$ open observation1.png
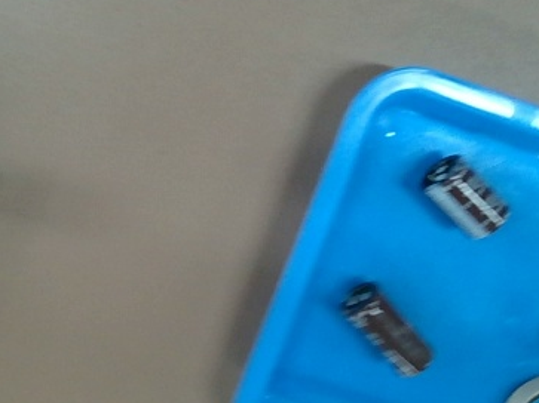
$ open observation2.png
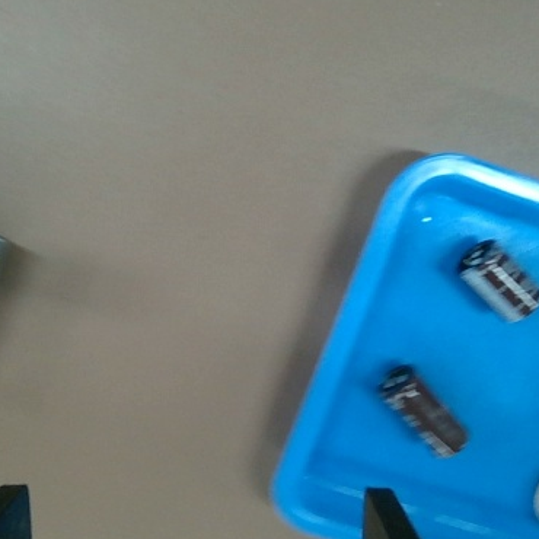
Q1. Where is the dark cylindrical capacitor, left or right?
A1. right

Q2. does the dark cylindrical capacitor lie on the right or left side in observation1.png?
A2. right

